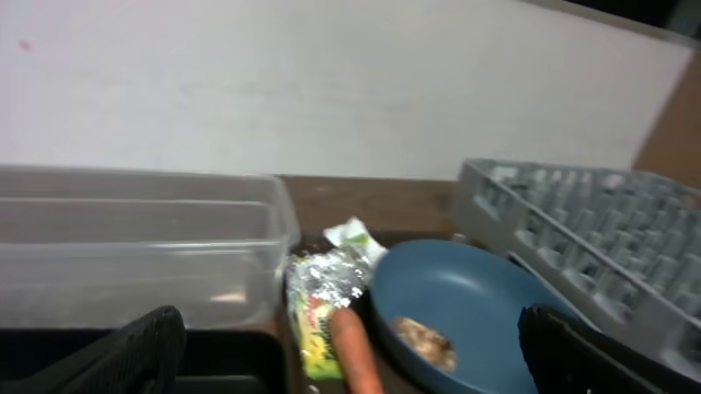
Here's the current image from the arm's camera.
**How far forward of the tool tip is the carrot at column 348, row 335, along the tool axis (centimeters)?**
14.9 centimeters ahead.

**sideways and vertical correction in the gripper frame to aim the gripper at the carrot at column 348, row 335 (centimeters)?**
It's 0.3 centimeters left and 16.6 centimeters down.

